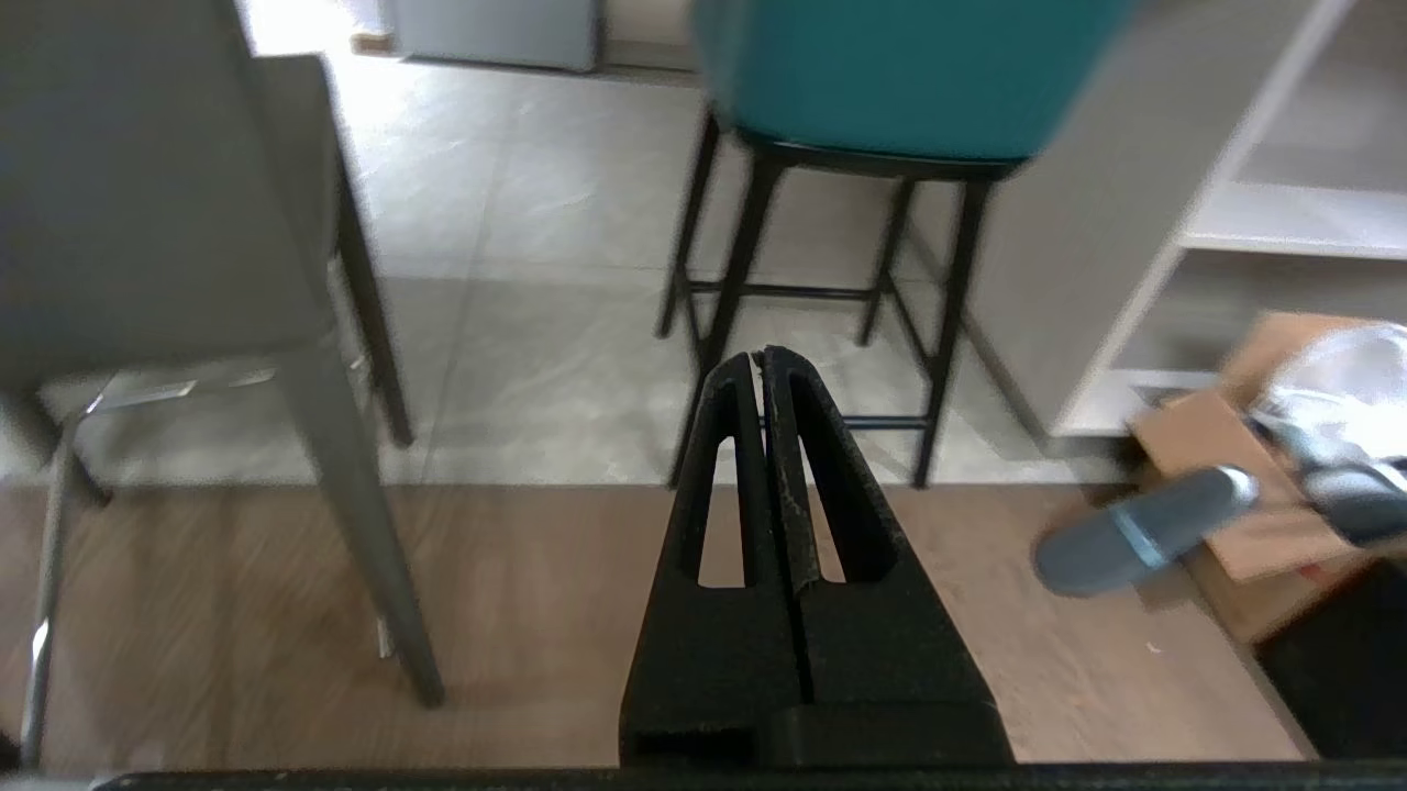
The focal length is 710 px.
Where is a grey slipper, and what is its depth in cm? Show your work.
Location: (1143, 527)
Opposite edges: (1133, 494), (1162, 568)
Span in pixels = √((1162 − 1133)² + (568 − 494)²) = 79 px
True span ≈ 10.3 cm
Depth = focal length × true span / span in pixels = 710 × 10.3 / 79 = 92.6 cm
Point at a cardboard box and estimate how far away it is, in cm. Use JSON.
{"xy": [1273, 536], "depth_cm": 89.1}
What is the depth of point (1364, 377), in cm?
95.4
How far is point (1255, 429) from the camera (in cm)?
100.0
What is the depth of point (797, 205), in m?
1.783
